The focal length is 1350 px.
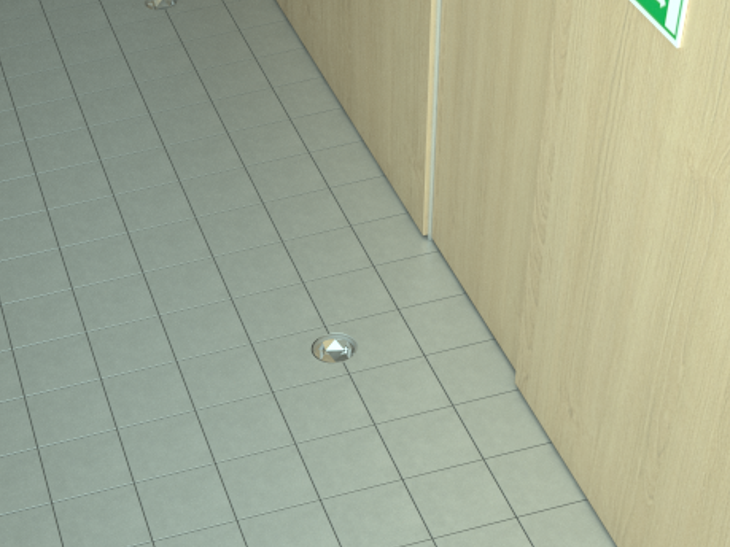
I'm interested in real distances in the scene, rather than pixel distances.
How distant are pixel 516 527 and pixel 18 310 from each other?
2449 mm

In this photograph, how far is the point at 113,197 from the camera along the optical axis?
21.8ft

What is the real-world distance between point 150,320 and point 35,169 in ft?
4.53

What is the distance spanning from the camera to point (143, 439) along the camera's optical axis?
5.30 m

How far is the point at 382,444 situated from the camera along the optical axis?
5.26 metres

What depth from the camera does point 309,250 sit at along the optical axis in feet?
20.6

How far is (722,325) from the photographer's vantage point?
389cm

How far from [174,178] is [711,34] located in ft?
11.5

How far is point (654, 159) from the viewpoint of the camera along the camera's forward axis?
13.6 ft

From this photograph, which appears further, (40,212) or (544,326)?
(40,212)

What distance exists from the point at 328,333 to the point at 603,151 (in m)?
1.72

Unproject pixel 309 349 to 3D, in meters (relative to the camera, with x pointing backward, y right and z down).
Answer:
(-5.73, -0.23, 0.31)

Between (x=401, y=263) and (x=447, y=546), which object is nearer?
(x=447, y=546)

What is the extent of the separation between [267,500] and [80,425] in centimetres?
89

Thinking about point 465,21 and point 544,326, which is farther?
point 465,21

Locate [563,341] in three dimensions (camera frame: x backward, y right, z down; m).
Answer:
(-4.97, 0.70, 0.25)

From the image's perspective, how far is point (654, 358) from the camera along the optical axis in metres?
4.31

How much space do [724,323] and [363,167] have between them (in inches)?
124

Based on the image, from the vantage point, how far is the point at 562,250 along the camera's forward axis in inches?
192

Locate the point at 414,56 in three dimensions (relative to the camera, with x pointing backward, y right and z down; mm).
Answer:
(-6016, 186, -843)

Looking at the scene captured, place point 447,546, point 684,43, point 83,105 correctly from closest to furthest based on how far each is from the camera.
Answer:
point 684,43 → point 447,546 → point 83,105

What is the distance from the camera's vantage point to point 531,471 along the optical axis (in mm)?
5125

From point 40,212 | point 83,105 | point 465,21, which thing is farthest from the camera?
point 83,105
